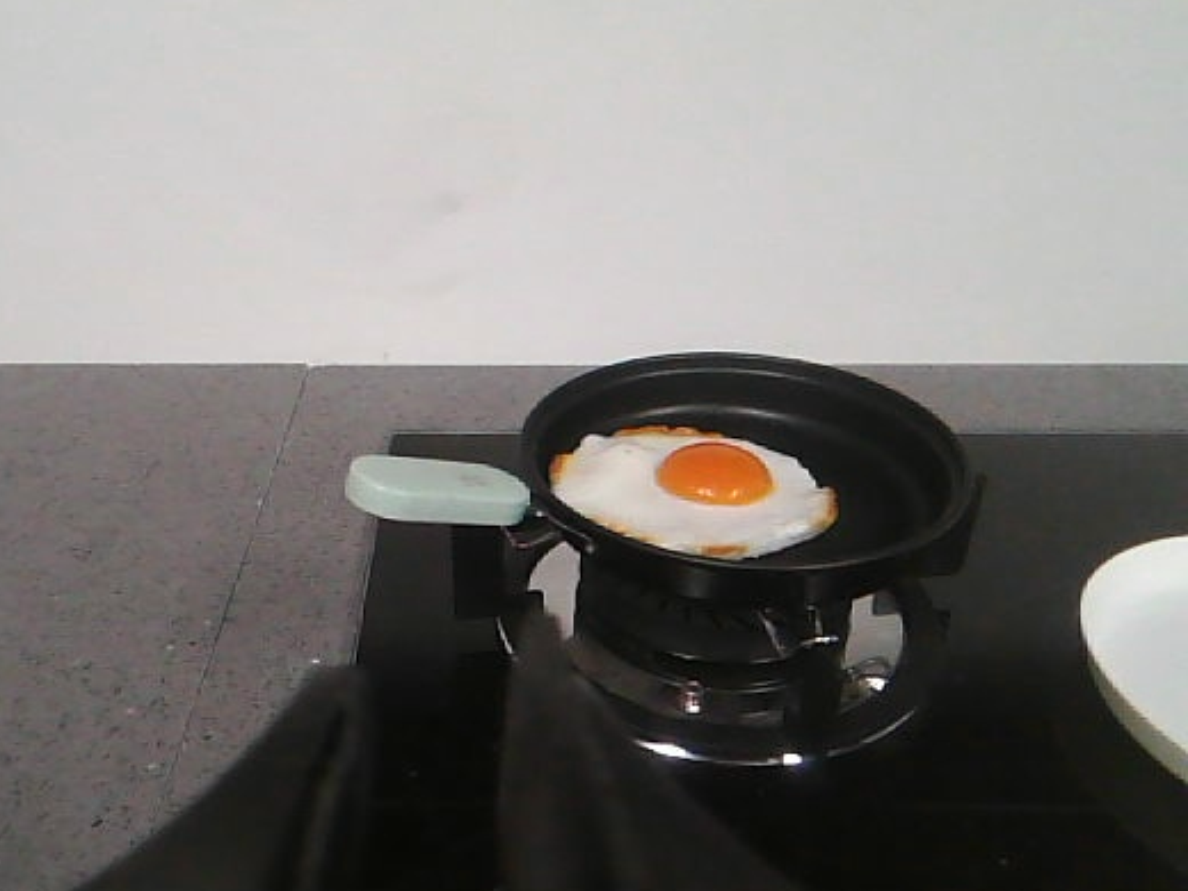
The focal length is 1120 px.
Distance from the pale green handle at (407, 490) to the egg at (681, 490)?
12.5cm
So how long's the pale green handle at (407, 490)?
6.2cm
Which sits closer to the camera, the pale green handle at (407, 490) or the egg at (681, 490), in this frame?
the pale green handle
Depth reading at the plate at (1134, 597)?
45.5cm
